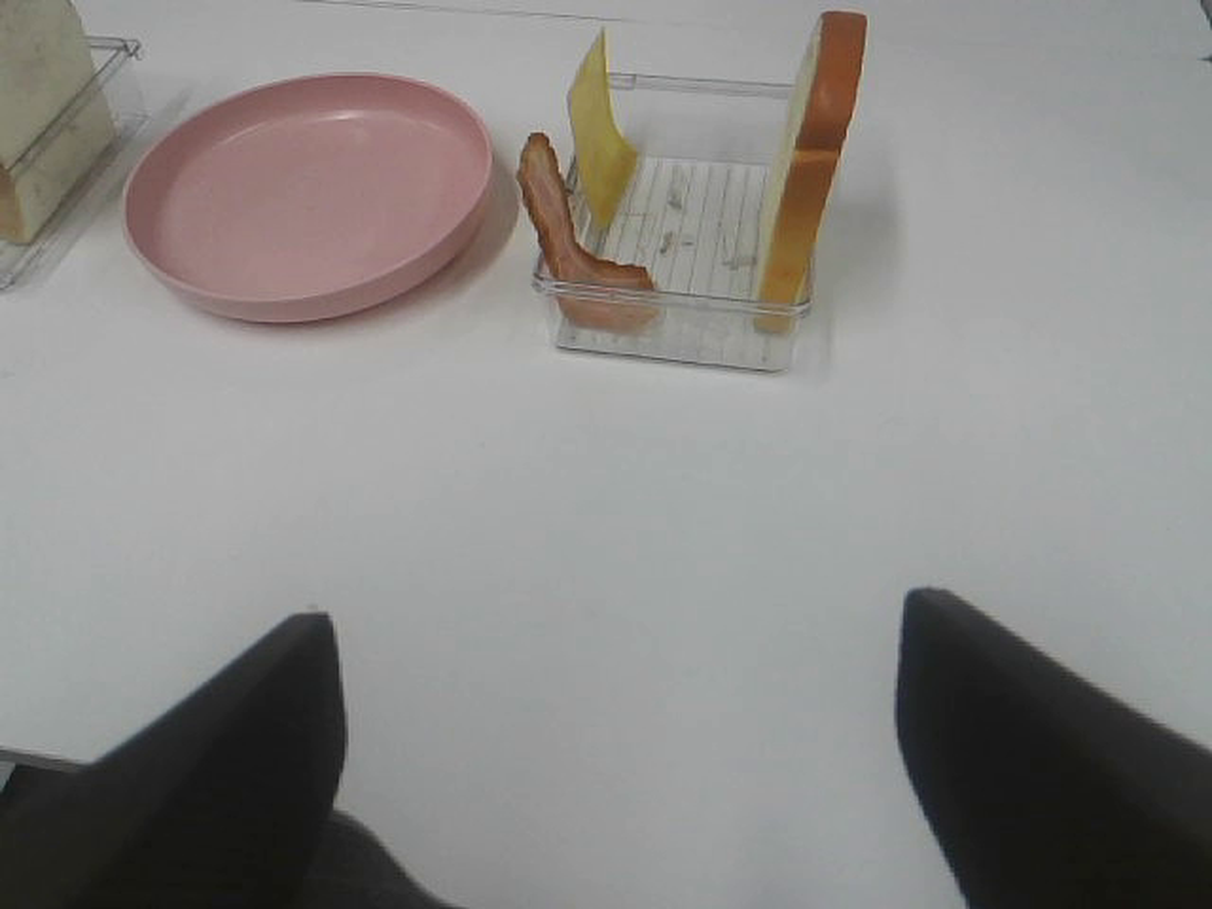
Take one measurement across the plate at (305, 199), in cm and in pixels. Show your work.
True size ≈ 19.9 cm
Edge pixels: (125, 197), (485, 197)
Size in pixels = 485 - 125 = 360 px
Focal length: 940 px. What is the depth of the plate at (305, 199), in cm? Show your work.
Distance = focal length · true size / size in pixels = 940 · 19.9 / 360 = 52.0 cm
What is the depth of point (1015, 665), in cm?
9.6
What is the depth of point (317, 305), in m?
0.478
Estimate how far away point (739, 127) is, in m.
0.564
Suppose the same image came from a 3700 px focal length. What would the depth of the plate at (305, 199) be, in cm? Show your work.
Distance = focal length · true size / size in pixels = 3700 · 19.9 / 360 = 204.5 cm
